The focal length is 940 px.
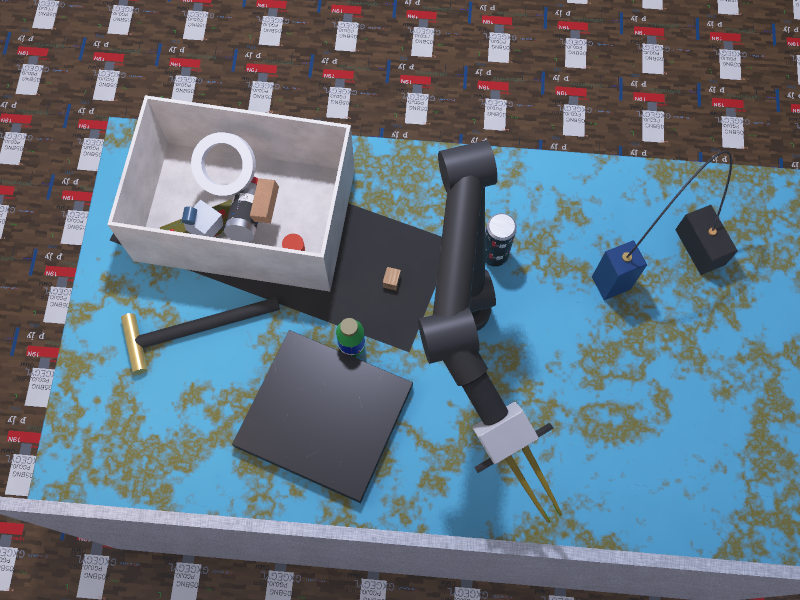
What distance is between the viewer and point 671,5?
2.723 m

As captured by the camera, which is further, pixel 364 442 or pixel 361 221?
pixel 361 221

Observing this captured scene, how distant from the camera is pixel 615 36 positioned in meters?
2.687

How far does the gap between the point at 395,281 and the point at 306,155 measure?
308mm

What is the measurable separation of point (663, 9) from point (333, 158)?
1.393m

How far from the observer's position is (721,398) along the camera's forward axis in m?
1.698

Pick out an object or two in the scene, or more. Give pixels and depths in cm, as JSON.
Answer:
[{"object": "block", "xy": [205, 221], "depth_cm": 170.4}, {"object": "hammer", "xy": [185, 329], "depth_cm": 171.3}]

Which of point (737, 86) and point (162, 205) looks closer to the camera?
point (162, 205)

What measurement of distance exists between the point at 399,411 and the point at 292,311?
281mm

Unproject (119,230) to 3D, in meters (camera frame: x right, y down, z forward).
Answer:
(-0.490, -0.121, 1.641)

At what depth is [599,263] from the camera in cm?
170.6

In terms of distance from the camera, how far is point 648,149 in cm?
256.6

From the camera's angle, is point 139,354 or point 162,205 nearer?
point 139,354

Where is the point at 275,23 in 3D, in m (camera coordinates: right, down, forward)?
(-0.358, -0.794, 2.700)

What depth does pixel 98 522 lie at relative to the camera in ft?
5.079

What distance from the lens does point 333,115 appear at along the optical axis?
2.600 meters

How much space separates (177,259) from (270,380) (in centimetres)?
28.8

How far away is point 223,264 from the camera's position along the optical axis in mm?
1719
